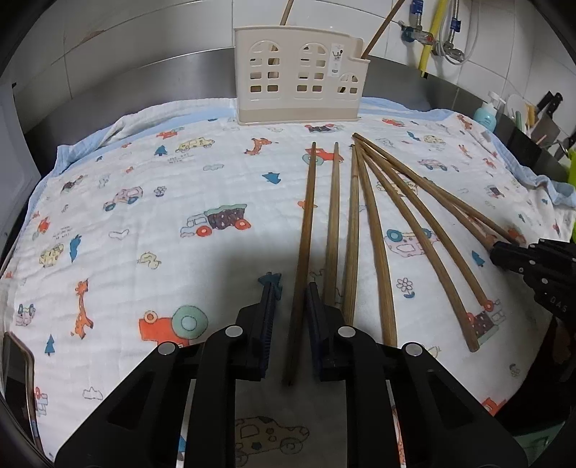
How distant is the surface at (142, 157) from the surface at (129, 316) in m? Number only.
0.209

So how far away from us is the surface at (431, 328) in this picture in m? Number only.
0.113

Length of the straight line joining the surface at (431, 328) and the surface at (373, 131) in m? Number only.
0.283

